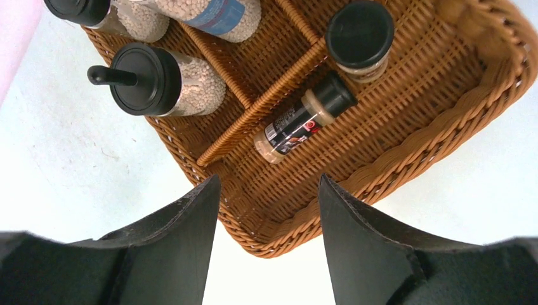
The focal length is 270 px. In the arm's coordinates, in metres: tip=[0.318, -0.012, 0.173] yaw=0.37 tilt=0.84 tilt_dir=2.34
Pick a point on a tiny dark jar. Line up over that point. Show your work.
Tiny dark jar: pixel (327, 100)
Going straight down, the gripper lands at: (327, 150)
Offset right in the image ≈ 0.007 m
Offset up in the image ≈ 0.050 m
Image right, in the arm's axes = (cos(yaw), sin(yaw)) = (cos(0.37), sin(0.37)) = (0.932, 0.362)
Image up, in the arm's axes = (-sin(yaw), cos(yaw)) = (-0.362, 0.932)
Move = offset right × image right + offset up × image up = 0.007 × (0.932, 0.362) + 0.050 × (-0.362, 0.932) = (-0.012, 0.049) m
Target = tip + move = (0.318, -0.012) + (-0.012, 0.049) = (0.306, 0.037) m
Length of the move = √((-0.012)² + 0.049²) = 0.050 m
Lined up already (within 0.02 m)? 0.050 ≥ 0.02, so no
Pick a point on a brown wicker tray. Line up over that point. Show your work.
Brown wicker tray: pixel (462, 70)
Going straight down, the gripper lands at: (327, 150)
Offset right in the image ≈ 0.115 m
Offset up in the image ≈ 0.075 m
Image right, in the arm's axes = (cos(yaw), sin(yaw)) = (cos(0.37), sin(0.37)) = (0.932, 0.362)
Image up, in the arm's axes = (-sin(yaw), cos(yaw)) = (-0.362, 0.932)
Move = offset right × image right + offset up × image up = 0.115 × (0.932, 0.362) + 0.075 × (-0.362, 0.932) = (0.080, 0.112) m
Target = tip + move = (0.318, -0.012) + (0.080, 0.112) = (0.398, 0.100) m
Length of the move = √(0.080² + 0.112²) = 0.138 m
Lined up already (within 0.02 m)? 0.138 ≥ 0.02, so no
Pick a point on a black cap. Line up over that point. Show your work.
Black cap: pixel (143, 75)
Going straight down, the gripper lands at: (327, 150)
Offset right in the image ≈ -0.133 m
Offset up in the image ≈ 0.070 m
Image right, in the arm's axes = (cos(yaw), sin(yaw)) = (cos(0.37), sin(0.37)) = (0.932, 0.362)
Image up, in the arm's axes = (-sin(yaw), cos(yaw)) = (-0.362, 0.932)
Move = offset right × image right + offset up × image up = -0.133 × (0.932, 0.362) + 0.070 × (-0.362, 0.932) = (-0.149, 0.017) m
Target = tip + move = (0.318, -0.012) + (-0.149, 0.017) = (0.169, 0.005) m
Length of the move = √((-0.149)² + 0.017²) = 0.150 m
Lined up already (within 0.02 m)? 0.150 ≥ 0.02, so no
